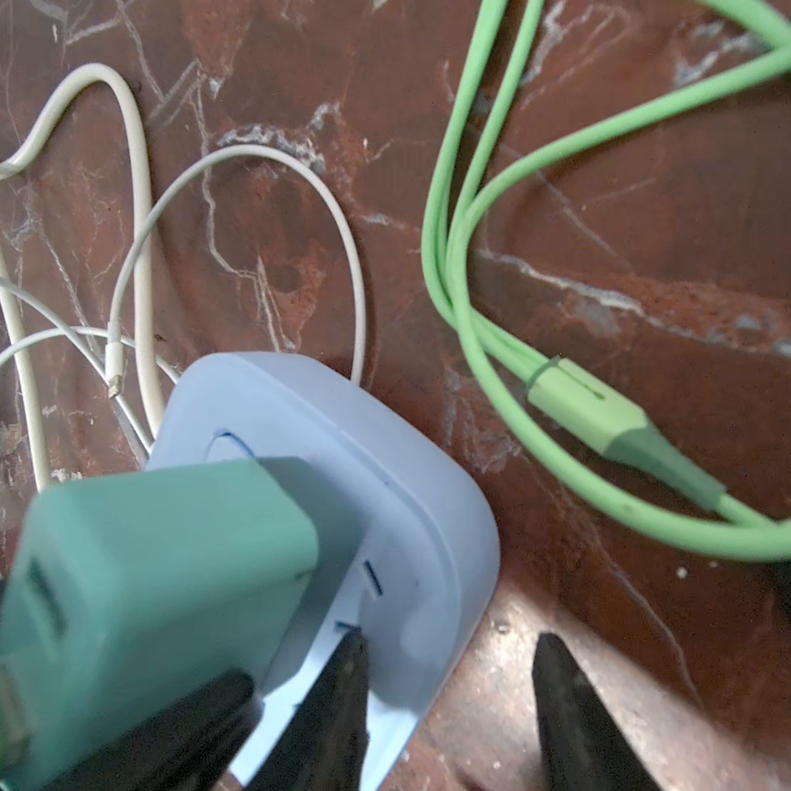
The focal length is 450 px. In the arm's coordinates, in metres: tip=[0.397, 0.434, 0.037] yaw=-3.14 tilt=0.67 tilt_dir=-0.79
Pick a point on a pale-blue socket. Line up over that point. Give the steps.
Pale-blue socket: at (432, 506)
Spot straight below the gripper: (441, 653)
Offset right in the picture ≈ -0.002 m
Offset up in the picture ≈ 0.029 m
Picture right, in the arm's axes = (cos(yaw), sin(yaw)) = (cos(-3.14), sin(-3.14)) = (-1.000, -0.002)
Picture up, in the arm's axes = (-sin(yaw), cos(yaw)) = (0.002, -1.000)
Move = offset right * picture right + offset up * picture up = -0.002 * (-1.000, -0.002) + 0.029 * (0.002, -1.000) = (0.002, -0.029) m
New position = tip + move = (0.397, 0.434) + (0.002, -0.029) = (0.399, 0.405) m
Length of the move = sqrt(0.002^2 + (-0.029)^2) = 0.029 m
Already lined up (within 0.02 m)? 0.029 >= 0.02, so no
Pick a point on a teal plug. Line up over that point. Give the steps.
Teal plug: at (158, 569)
Spot straight below the gripper: (441, 653)
Offset right in the picture ≈ -0.014 m
Offset up in the picture ≈ 0.030 m
Picture right, in the arm's axes = (cos(yaw), sin(yaw)) = (cos(-3.14), sin(-3.14)) = (-1.000, -0.002)
Picture up, in the arm's axes = (-sin(yaw), cos(yaw)) = (0.002, -1.000)
Move = offset right * picture right + offset up * picture up = -0.014 * (-1.000, -0.002) + 0.030 * (0.002, -1.000) = (0.014, -0.030) m
New position = tip + move = (0.397, 0.434) + (0.014, -0.030) = (0.411, 0.404) m
Length of the move = sqrt(0.014^2 + (-0.030)^2) = 0.033 m
Already lined up (within 0.02 m)? 0.033 >= 0.02, so no
